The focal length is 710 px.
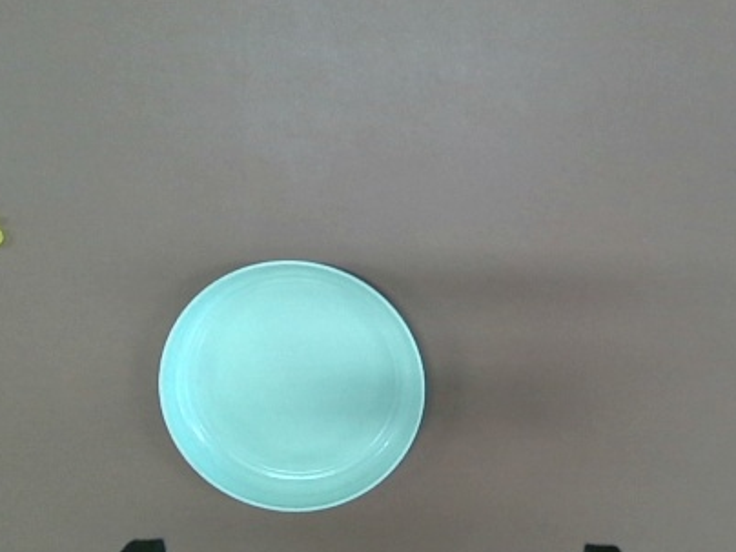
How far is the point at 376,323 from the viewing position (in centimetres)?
54.0

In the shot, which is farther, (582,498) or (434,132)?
(582,498)

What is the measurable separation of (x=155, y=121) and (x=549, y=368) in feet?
1.150

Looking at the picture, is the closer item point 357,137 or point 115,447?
point 357,137

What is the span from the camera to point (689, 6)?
19.55 inches

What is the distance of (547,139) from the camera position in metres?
0.518

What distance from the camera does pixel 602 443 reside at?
21.68 inches

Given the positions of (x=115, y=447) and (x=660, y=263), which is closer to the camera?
(x=660, y=263)

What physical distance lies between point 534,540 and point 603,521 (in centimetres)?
5.9

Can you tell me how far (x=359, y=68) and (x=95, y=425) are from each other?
0.346m

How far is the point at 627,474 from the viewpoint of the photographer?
55.3 cm

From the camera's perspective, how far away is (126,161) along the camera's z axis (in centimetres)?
53.9

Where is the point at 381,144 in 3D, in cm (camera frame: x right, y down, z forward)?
(1.1, -9.7, 52.7)

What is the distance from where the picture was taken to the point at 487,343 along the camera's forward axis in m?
0.545

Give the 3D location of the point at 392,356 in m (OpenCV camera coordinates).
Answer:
(0.020, 0.062, 0.543)

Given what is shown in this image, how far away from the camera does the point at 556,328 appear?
0.540m

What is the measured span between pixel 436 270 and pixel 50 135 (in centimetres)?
30.0

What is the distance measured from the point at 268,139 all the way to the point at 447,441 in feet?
0.890

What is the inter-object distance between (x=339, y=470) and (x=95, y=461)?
0.198 metres

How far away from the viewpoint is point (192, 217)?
1.783 feet

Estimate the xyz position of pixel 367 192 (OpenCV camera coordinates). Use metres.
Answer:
(0.000, -0.062, 0.533)
